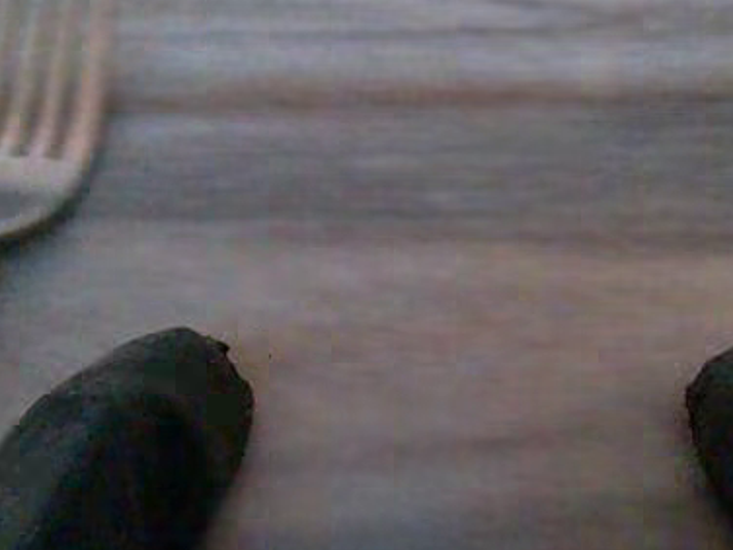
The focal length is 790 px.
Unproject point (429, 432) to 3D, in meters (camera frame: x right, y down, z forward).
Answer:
(0.008, 0.019, 0.096)

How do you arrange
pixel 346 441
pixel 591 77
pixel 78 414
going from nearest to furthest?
pixel 78 414 < pixel 346 441 < pixel 591 77

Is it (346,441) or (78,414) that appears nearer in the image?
(78,414)

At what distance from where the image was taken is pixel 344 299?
10.9 centimetres

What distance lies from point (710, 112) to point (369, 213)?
0.062 meters

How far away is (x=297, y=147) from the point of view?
0.419 feet

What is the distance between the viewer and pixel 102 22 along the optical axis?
0.149m

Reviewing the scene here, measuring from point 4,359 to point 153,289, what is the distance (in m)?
0.021

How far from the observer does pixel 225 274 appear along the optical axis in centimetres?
11.2

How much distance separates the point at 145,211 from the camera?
0.119 meters

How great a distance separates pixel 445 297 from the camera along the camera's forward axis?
10.9 cm

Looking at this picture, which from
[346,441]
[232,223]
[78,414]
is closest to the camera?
[78,414]

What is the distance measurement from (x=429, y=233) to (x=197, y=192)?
0.119 ft

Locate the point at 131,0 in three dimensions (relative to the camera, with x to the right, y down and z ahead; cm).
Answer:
(-4.5, -5.2, 15.3)

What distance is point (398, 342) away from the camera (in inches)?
4.10

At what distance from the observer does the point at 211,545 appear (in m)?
0.087

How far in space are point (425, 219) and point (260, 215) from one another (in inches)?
0.98

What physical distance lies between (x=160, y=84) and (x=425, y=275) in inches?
2.39

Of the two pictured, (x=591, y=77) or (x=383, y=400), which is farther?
(x=591, y=77)

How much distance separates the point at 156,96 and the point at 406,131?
1.69 inches

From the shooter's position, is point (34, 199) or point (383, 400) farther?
point (34, 199)

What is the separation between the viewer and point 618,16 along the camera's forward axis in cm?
15.0

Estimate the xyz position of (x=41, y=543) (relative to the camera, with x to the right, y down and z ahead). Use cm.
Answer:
(-2.5, 2.1, 6.1)
